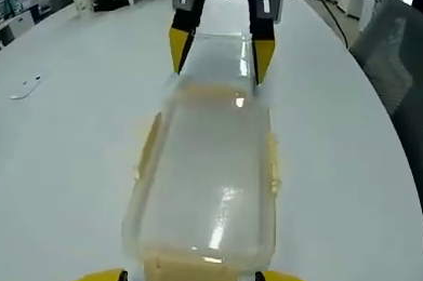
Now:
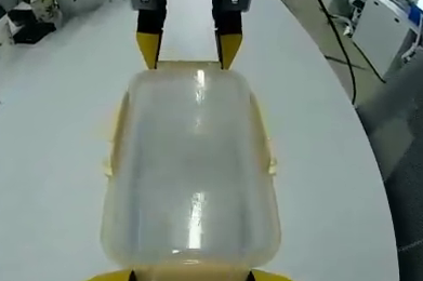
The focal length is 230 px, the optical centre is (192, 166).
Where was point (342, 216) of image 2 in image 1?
[329, 80]
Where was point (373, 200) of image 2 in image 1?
[358, 83]
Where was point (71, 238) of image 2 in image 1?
[137, 70]
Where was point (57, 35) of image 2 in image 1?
[132, 6]
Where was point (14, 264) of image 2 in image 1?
[84, 87]
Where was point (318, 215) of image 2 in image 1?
[308, 75]
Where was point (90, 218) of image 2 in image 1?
[153, 62]
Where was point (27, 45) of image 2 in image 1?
[105, 13]
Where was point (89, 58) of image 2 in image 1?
[158, 14]
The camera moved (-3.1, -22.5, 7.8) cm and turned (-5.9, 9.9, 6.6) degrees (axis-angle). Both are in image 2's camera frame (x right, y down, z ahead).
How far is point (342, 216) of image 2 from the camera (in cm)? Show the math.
Match in image 1: (329, 80)
Lens distortion: too large to triangulate
Estimated depth ≈ 20.5 cm
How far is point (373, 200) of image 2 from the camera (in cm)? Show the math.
Match in image 1: (358, 83)
Lens distortion: too large to triangulate
Estimated depth ≈ 21.4 cm
